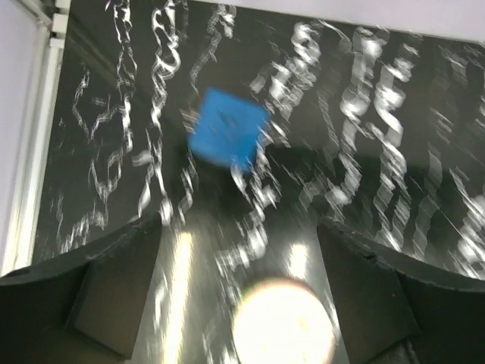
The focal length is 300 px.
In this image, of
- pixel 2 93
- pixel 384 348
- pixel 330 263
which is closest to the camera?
pixel 384 348

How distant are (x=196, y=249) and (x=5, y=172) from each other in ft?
0.737

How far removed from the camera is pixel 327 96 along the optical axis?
1.074 feet

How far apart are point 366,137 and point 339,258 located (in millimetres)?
243

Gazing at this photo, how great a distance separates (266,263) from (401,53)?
0.918ft

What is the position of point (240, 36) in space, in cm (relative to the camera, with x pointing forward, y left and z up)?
(32.6, 0.3, 16.4)

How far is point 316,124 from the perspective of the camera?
327mm

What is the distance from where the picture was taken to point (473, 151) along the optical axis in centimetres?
33.1

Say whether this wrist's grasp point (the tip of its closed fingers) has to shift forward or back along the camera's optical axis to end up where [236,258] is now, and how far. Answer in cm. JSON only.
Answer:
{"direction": "forward", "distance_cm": 17.2}

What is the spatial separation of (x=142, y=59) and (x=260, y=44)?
13.1cm

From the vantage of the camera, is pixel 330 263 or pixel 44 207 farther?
pixel 44 207

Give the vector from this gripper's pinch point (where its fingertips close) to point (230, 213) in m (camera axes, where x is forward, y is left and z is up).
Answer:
(0.173, 0.012, -0.012)

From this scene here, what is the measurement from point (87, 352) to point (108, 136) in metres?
0.279

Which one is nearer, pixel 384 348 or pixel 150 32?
pixel 384 348

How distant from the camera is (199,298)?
320 millimetres

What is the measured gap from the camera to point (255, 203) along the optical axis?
32.3 cm

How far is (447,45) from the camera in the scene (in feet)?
1.090

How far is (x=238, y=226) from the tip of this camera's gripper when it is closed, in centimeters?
17.5

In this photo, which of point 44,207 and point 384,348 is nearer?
point 384,348

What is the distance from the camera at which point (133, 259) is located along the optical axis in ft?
0.370

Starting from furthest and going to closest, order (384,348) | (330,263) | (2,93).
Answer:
(2,93) > (330,263) > (384,348)

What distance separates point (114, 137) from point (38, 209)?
11.3cm

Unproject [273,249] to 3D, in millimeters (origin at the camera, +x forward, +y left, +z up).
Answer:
(323, -33, -70)

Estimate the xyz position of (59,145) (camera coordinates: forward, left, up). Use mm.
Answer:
(319, 201, 42)

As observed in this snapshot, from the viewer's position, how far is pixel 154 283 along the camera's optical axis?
1.046 feet

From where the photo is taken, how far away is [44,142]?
0.319 metres

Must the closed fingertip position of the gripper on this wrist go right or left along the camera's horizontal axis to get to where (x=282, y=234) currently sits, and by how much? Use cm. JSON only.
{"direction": "right", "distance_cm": 4.5}
